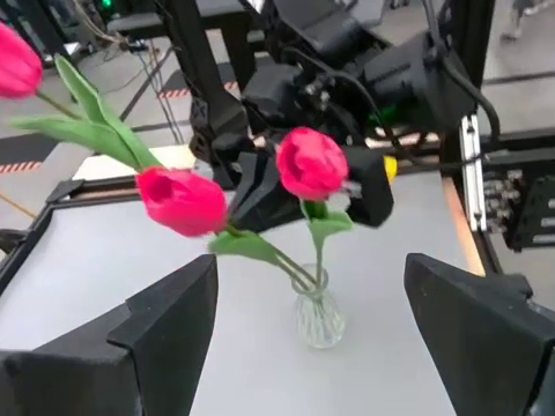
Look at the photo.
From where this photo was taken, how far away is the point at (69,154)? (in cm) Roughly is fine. approx. 273 cm
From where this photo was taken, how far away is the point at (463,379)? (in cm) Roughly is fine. approx. 8 cm
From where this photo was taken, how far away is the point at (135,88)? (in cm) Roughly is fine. approx. 332 cm
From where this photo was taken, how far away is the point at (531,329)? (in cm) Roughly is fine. approx. 6 cm
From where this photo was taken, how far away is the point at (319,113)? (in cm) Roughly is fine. approx. 30 cm
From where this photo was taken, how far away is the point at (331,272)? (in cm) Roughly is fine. approx. 50 cm
